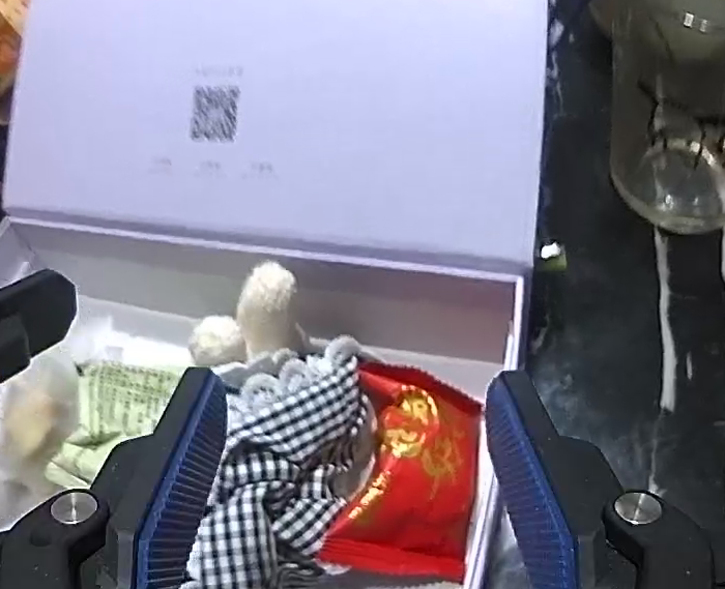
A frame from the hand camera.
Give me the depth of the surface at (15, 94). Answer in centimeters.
24.5
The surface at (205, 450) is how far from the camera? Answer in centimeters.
10.7
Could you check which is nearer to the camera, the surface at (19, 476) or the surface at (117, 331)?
surface at (19, 476)
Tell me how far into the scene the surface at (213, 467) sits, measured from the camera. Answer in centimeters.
11.2
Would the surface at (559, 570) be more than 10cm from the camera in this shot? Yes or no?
No
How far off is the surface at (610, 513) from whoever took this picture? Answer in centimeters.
7.9
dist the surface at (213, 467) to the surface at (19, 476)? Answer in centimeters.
17.4
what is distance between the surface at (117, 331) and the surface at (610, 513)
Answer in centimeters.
24.0
